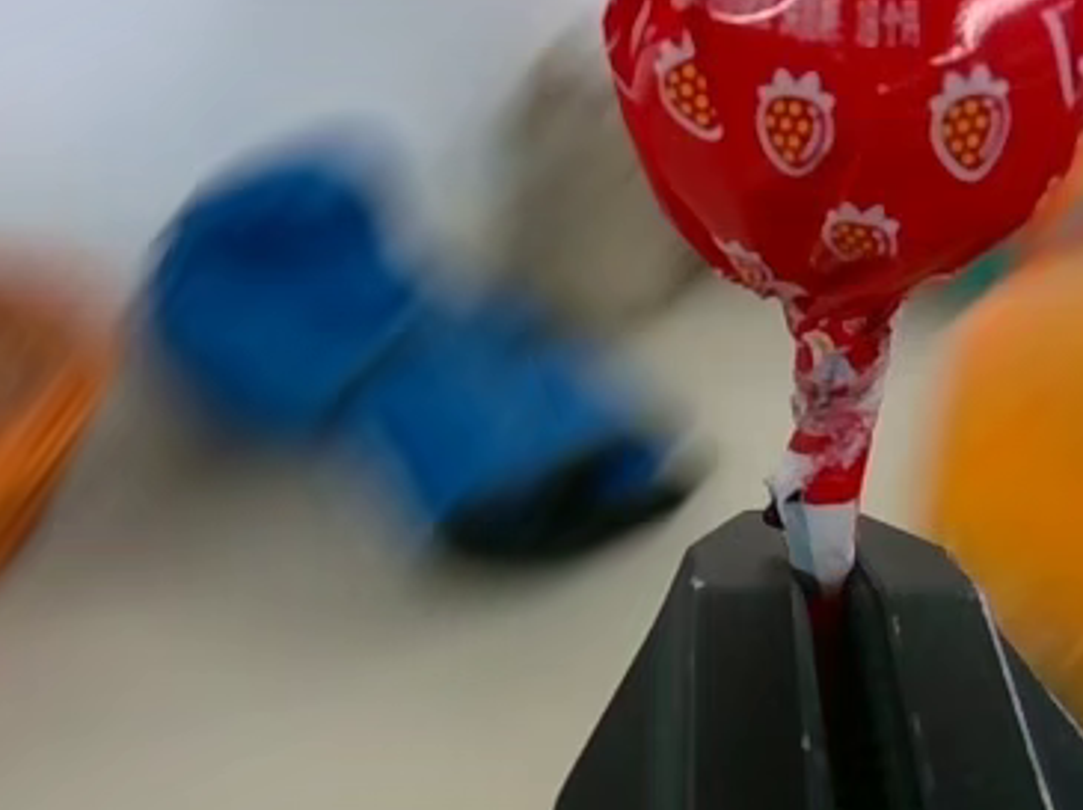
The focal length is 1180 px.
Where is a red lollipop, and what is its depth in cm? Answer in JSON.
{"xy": [850, 43], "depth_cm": 7.4}
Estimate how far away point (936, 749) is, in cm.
6.5
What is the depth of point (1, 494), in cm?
36.5
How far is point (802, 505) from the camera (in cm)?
8.4
